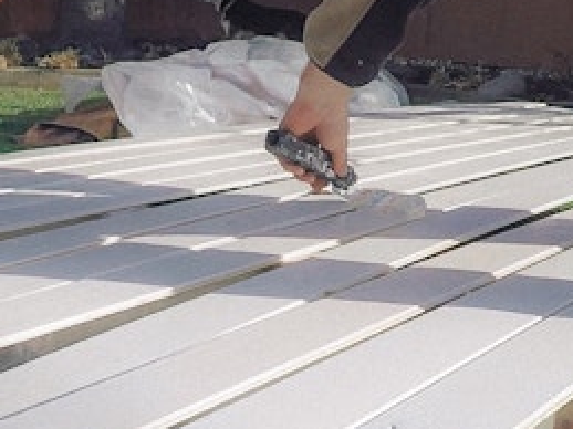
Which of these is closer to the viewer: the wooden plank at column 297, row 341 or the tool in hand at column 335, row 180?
The wooden plank, I think.

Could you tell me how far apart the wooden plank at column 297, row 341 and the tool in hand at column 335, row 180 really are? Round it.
approx 0.66m

